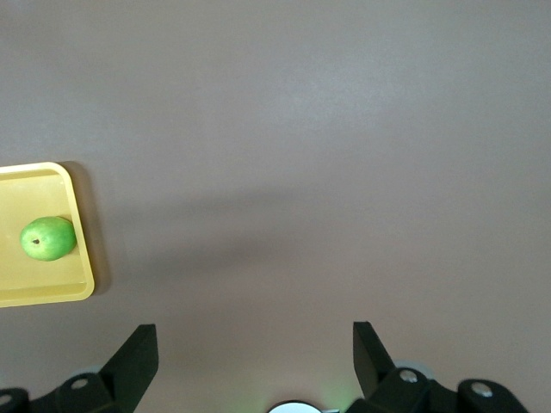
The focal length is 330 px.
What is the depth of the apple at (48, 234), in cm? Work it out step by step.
Physical size: about 7.8 cm
Edges: (48, 216), (48, 261)
Size in pixels = 261 - 216 = 45 px
Distance = focal length * physical size / size in pixels = 330 * 7.8 / 45 = 57.2 cm
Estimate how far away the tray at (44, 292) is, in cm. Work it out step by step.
Physical size: about 26.8 cm
Edges: (35, 163), (48, 303)
Size in pixels = sqrt((48 - 35)^2 + (303 - 163)^2) = 141 px
Distance = focal length * physical size / size in pixels = 330 * 26.8 / 141 = 62.7 cm
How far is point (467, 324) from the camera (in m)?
0.641
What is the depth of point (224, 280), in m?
0.642
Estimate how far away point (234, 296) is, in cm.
64.8
